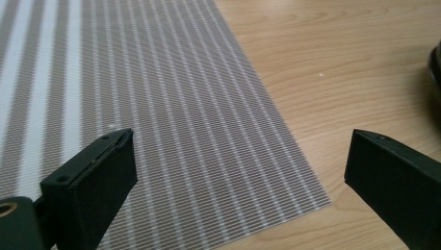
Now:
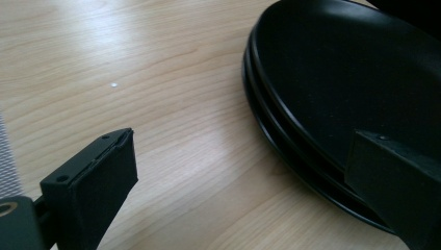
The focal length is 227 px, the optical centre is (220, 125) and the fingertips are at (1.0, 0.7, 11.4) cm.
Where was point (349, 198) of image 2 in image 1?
out of view
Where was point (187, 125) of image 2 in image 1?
[379, 111]
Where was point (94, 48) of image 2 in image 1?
[299, 47]
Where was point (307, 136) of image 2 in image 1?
out of view
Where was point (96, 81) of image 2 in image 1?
[308, 70]
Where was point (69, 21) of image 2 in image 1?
[277, 27]
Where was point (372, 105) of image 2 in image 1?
out of view
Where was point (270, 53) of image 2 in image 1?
out of view
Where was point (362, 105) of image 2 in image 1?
out of view
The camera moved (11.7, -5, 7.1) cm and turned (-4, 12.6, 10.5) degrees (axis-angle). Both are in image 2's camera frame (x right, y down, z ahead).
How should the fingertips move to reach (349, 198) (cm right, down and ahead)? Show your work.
In image 1: out of view, so can't triangulate
Depth ≈ 12.0 cm
Right of the camera = (x − centre x) × depth ÷ focal length = (349 − 220) × 12.0 ÷ 227 = 6.8 cm
Down from the camera = (y − centre y) × depth ÷ focal length = (198 − 125) × 12.0 ÷ 227 = 3.9 cm
From the fingertips = (right, down, depth) − fingertips = (6.8, 3.9, 12.0) − (1.0, 0.7, 11.4) = (5.8, 3.2, 0.6) cm
Between the fingers? no
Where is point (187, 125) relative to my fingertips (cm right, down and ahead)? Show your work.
In image 1: (379, 111)
Lens distortion: small
Without the rotation = (379, 111) rotated by (4, -12.6, -10.5) degrees = (309, 76)
Shift in x = 309 − 187 = 122 px
Pixels from centre = 309 − 220 = 89 px
Depth = (focal length × move right − pixels from centre × move ahead) ÷ shift = (227 × 11.7 − 89 × 7.1) ÷ 122 = (2655.9 − 631.9) ÷ 122 = 2024 ÷ 122 = 16.6 cm
Right of the camera = (x − centre x) × depth ÷ focal length = (187 − 220) × 16.6 ÷ 227 = -2.4 cm
Down from the camera = (y − centre y) × depth ÷ focal length = (125 − 125) × 16.6 ÷ 227 = 0.0 cm
From the fingertips = (right, down, depth) − fingertips = (-2.4, 0.0, 16.6) − (1.0, 0.7, 11.4) = (-3.4, -0.7, 5.2) cm
Between the fingers? no
